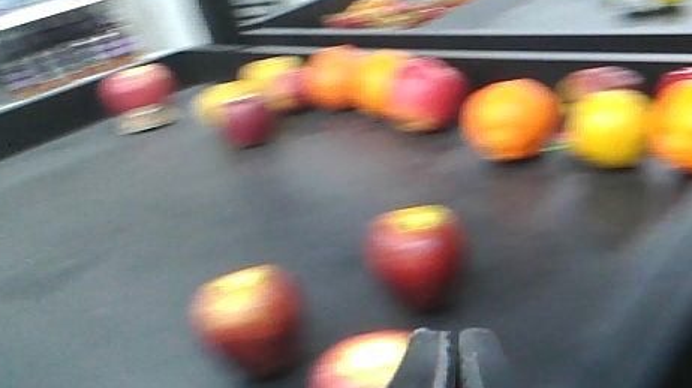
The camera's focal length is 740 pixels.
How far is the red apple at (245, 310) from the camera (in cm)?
53.4
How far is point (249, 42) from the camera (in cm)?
148.5
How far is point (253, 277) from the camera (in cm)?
54.8
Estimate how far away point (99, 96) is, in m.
1.348
